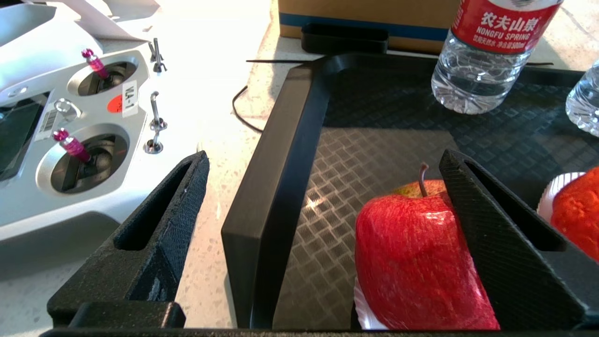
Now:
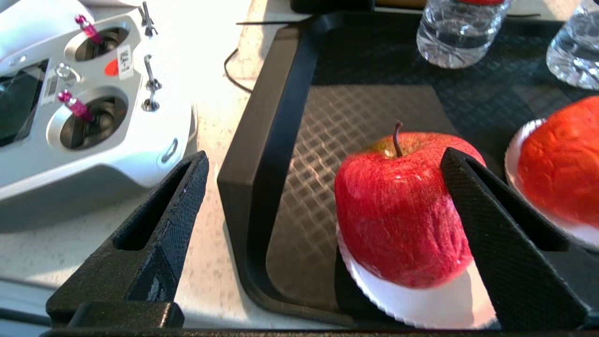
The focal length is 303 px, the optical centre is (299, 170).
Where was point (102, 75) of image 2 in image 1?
[104, 111]
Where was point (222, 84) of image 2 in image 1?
[229, 122]
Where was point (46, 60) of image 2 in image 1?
[47, 92]
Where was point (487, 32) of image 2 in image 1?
[506, 80]
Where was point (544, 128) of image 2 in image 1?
[582, 185]
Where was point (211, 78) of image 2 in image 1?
[217, 116]
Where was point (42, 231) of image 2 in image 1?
[18, 282]
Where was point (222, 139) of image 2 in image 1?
[228, 181]
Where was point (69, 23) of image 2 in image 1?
[76, 56]
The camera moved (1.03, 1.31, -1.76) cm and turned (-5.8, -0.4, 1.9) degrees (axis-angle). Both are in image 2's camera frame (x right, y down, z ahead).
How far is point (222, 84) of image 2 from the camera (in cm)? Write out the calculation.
Same point in image 1: (229, 122)
Lens distortion: small
Corrected for the turn = (229, 122) rotated by (5.8, 0.4, -1.9) degrees = (228, 92)
Parallax in y = 92 - 84 = 8 px, too small to triangulate
Estimated depth ≈ 30.2 cm
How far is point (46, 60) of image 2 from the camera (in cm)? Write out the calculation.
Same point in image 1: (47, 92)
Lens distortion: small
Corrected for the turn = (47, 92) rotated by (5.8, 0.4, -1.9) degrees = (40, 68)
Parallax in y = 68 - 60 = 8 px, too small to triangulate
Estimated depth ≈ 24.2 cm
